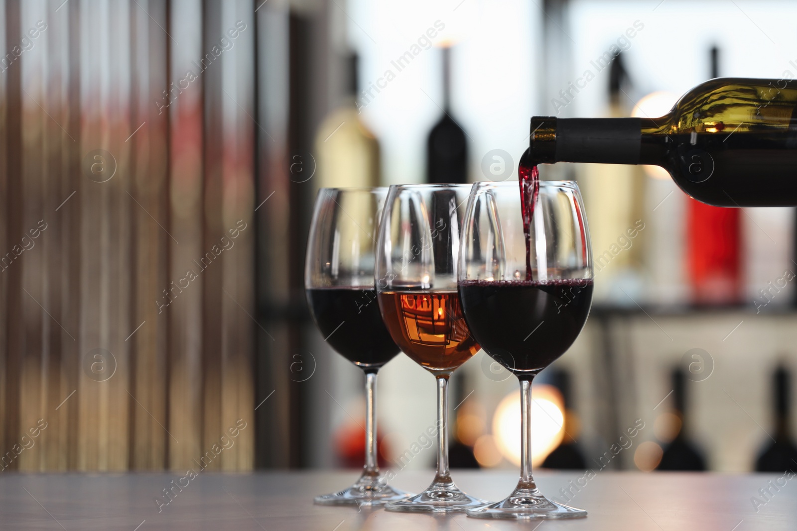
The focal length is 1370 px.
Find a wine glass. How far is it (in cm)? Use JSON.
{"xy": [525, 302], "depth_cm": 87.7}
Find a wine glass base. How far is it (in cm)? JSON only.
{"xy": [526, 508], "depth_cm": 84.2}
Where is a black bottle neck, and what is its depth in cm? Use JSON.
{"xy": [598, 140], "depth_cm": 88.6}
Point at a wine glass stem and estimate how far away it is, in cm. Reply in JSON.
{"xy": [526, 435], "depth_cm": 85.8}
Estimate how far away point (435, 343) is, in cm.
92.7
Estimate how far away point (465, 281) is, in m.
0.882
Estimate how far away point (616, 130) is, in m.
0.896
